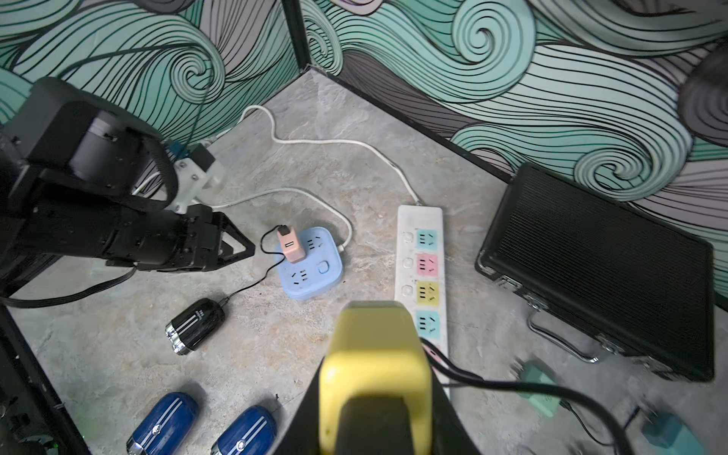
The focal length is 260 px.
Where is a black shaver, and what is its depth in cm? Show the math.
Position in the image: (195, 325)
Opposite edges: (183, 310), (204, 338)
Span in pixels = sqrt((204 - 183)**2 + (338 - 310)**2) = 35 px
Actual span ~ 4.9 cm
Distance = focal length * actual span / span in pixels = 260 * 4.9 / 35 = 36.4 cm
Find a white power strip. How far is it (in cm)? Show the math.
Position in the image: (410, 228)
Opposite edges: (416, 205), (422, 337)
Span in pixels = sqrt((422 - 416)**2 + (337 - 205)**2) = 132 px
Actual span ~ 20.2 cm
Distance = focal length * actual span / span in pixels = 260 * 20.2 / 132 = 39.8 cm
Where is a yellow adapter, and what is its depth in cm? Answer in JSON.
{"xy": [374, 343], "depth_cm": 6.8}
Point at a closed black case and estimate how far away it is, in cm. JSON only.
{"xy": [590, 275], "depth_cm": 37.7}
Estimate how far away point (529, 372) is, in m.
0.363
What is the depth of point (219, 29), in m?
0.505
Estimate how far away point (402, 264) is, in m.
0.411
